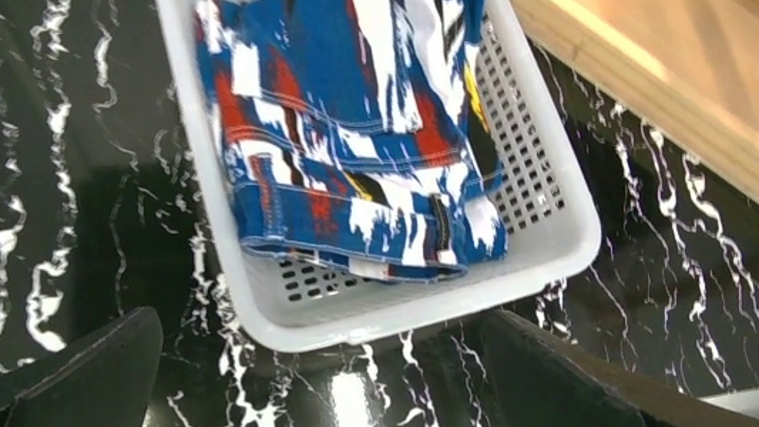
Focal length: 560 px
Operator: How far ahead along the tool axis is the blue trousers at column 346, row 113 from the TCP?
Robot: Roughly 29 cm
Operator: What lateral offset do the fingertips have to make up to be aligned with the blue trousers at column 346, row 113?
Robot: 1 cm to the right
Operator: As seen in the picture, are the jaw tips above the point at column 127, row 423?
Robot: Yes
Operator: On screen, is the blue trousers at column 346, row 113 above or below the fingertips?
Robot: Above
